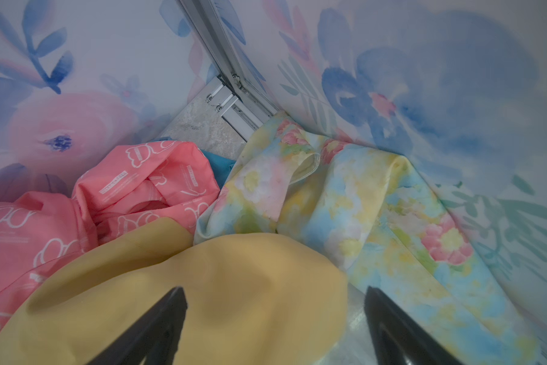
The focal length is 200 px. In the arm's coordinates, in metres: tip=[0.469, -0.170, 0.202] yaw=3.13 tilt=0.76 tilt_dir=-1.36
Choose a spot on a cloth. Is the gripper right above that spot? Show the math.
Cloth: at (267, 290)
Where the gripper would land: (294, 272)
Offset right in the picture: about -0.025 m
Offset up in the picture: about -0.015 m
Picture right, in the arm's axes = (cos(yaw), sin(yaw)) = (cos(3.13), sin(3.13)) = (-1.000, 0.012)
Picture up, in the arm's axes = (-sin(yaw), cos(yaw)) = (-0.012, -1.000)
Move = offset right * picture right + offset up * picture up = -0.025 * (-1.000, 0.012) + (-0.015) * (-0.012, -1.000) = (0.025, 0.015) m
Goal = tip + move = (0.469, -0.170) + (0.025, 0.015) = (0.494, -0.155) m
Length of the move = sqrt(0.025^2 + 0.015^2) = 0.029 m
Lined up (within 0.02 m)? 0.029 >= 0.02, so no
